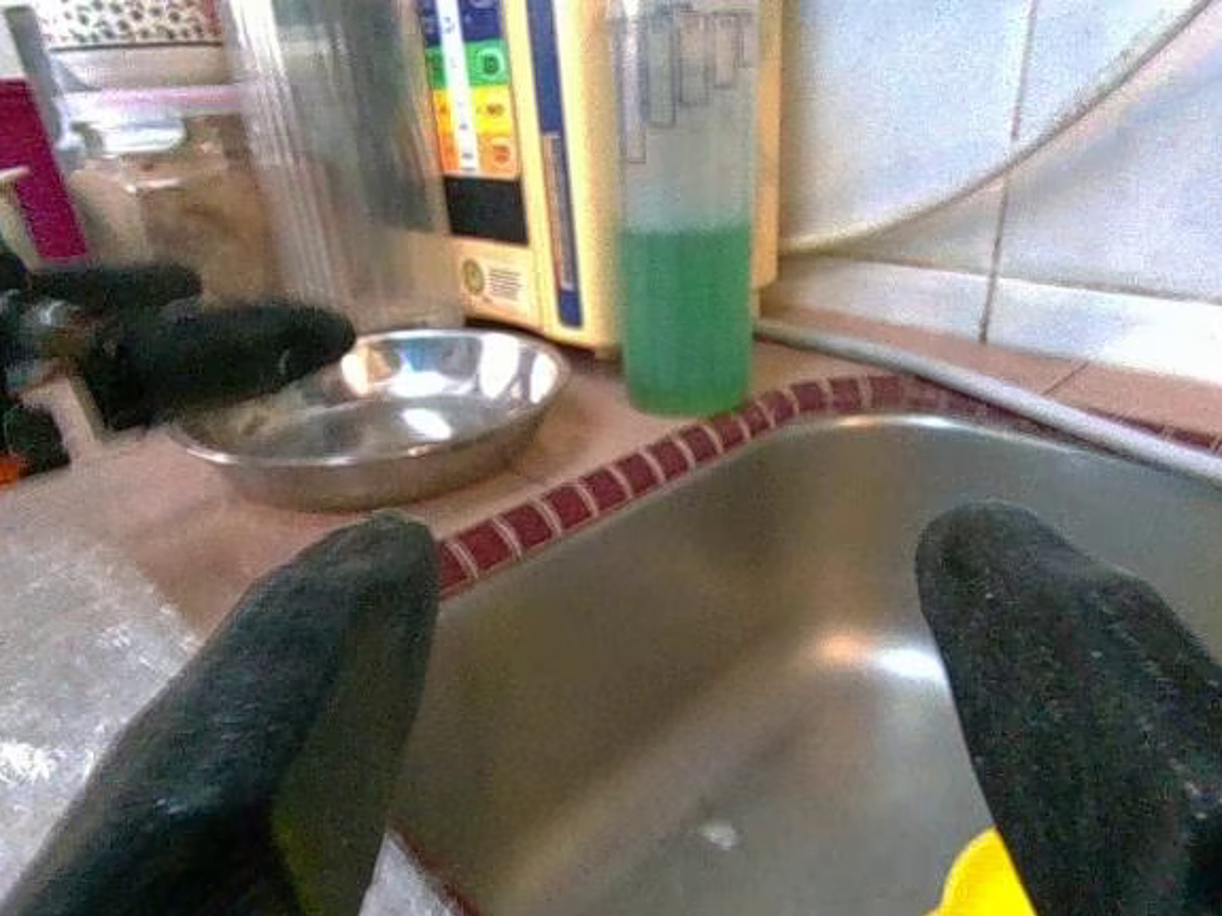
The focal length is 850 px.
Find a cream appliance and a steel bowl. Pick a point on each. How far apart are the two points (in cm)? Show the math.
Cream appliance: pixel (517, 69), depth ≈ 38.2 cm
Steel bowl: pixel (423, 413), depth ≈ 40.6 cm
Offset in the image plane ≈ 16.0 cm
Depth offset = 40.6 − 38.2 = 2.4 cm
Distance = √(offset in the image plane² + depth offset²) = √(16.0² + 2.4²) = 16.2 cm
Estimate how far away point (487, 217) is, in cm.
43.6
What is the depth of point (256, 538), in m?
0.308
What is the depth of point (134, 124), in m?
0.417
